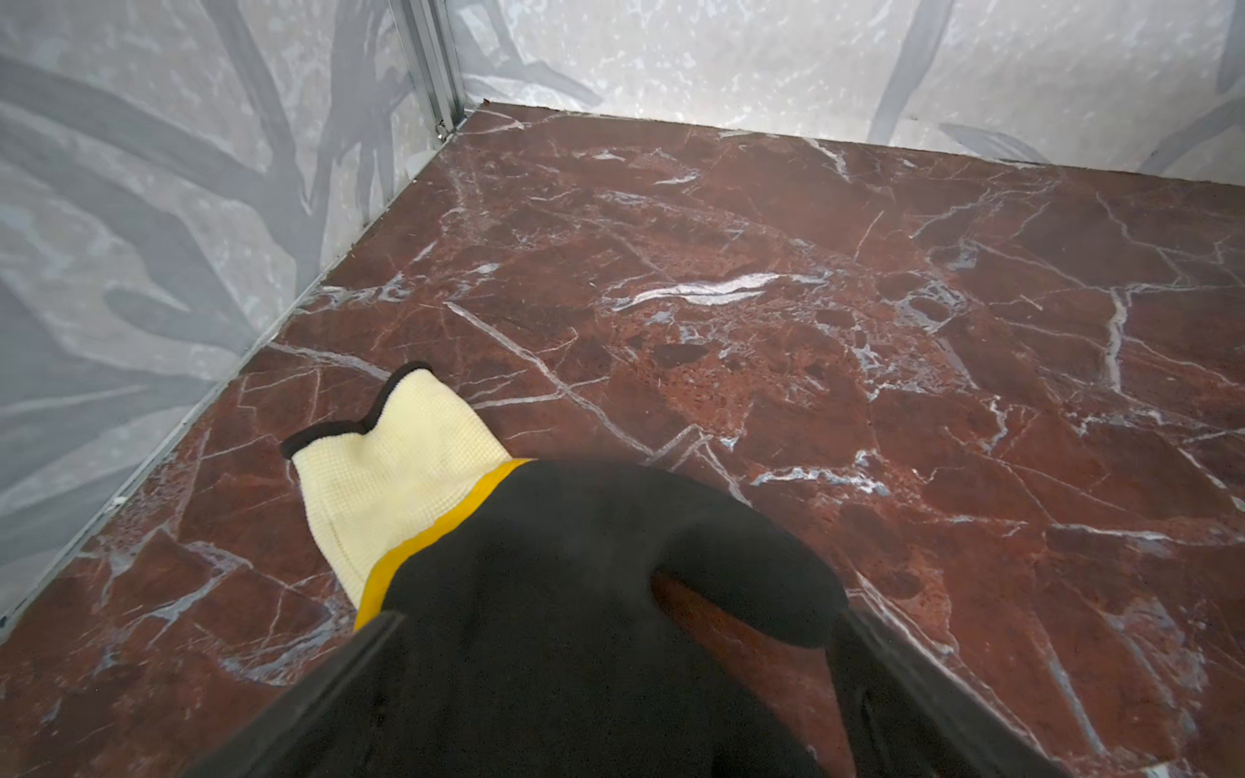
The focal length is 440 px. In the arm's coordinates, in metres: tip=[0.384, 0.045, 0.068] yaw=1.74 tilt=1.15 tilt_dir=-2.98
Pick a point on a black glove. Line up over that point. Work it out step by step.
Black glove: at (572, 572)
Going straight down, the gripper lands at: (619, 659)
Error right in the image ≈ -0.015 m
Error up in the image ≈ 0.022 m
Image right, in the arm's axes = (cos(yaw), sin(yaw)) = (cos(1.74), sin(1.74)) = (-0.168, 0.986)
Image up, in the arm's axes = (-sin(yaw), cos(yaw)) = (-0.986, -0.168)
Move = error right × image right + error up × image up = -0.015 × (-0.168, 0.986) + 0.022 × (-0.986, -0.168) = (-0.019, -0.018) m
New position = tip + move = (0.384, 0.045) + (-0.019, -0.018) = (0.365, 0.027) m
Distance to move = √((-0.019)² + (-0.018)²) = 0.026 m
Lined up to begin with (within 0.02 m)? 0.026 ≥ 0.02, so no
